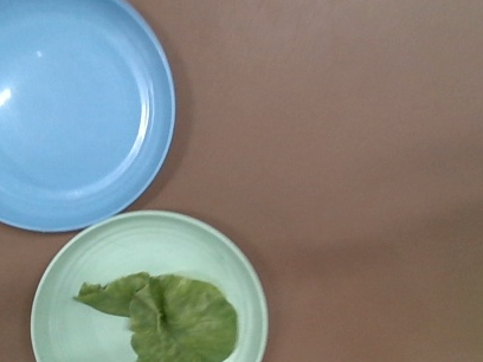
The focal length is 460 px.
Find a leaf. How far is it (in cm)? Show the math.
Location: (110, 298)
Edges: (111, 282), (117, 315)
Size in pixels = sqrt((117 - 111)**2 + (315 - 282)**2) = 34 px
Real size ~ 2.7 cm
Distance = focal length * real size / size in pixels = 460 * 2.7 / 34 = 36.5 cm
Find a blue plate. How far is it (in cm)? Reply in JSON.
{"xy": [43, 95], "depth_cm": 35.0}
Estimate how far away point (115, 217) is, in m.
0.352
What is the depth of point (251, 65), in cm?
36.7
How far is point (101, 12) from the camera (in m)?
0.341
